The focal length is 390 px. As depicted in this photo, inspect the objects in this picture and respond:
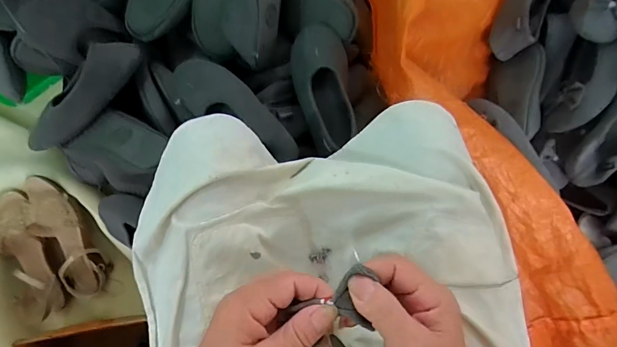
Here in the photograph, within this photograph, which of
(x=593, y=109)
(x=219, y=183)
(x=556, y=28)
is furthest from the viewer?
(x=556, y=28)

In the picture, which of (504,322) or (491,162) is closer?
(504,322)

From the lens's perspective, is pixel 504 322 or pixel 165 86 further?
pixel 165 86

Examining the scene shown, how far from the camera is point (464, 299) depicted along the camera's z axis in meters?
0.366

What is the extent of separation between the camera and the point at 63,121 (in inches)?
24.72

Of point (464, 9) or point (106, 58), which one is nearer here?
point (106, 58)

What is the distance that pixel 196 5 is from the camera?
2.092 feet

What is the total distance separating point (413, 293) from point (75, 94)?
597mm

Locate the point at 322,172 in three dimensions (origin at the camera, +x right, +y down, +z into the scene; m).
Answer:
(0.015, -0.001, 0.404)

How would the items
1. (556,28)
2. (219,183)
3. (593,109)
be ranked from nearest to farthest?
(219,183) < (593,109) < (556,28)

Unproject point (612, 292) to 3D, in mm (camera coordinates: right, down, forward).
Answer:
(515, 202, 655)

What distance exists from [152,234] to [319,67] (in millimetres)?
385

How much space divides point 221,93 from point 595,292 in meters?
0.705

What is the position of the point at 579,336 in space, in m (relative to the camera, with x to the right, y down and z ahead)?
(0.475, 0.286, 0.679)

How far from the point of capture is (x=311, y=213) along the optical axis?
0.414 m

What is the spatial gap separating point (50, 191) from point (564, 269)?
90.6 cm

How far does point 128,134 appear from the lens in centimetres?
61.0

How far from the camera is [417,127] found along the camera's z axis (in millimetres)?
403

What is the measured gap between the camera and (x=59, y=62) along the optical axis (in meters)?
0.618

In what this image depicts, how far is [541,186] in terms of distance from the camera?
0.611 meters

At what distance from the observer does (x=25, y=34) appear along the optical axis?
0.566 meters

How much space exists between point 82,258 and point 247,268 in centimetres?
51.8

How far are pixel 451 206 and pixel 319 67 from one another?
355mm
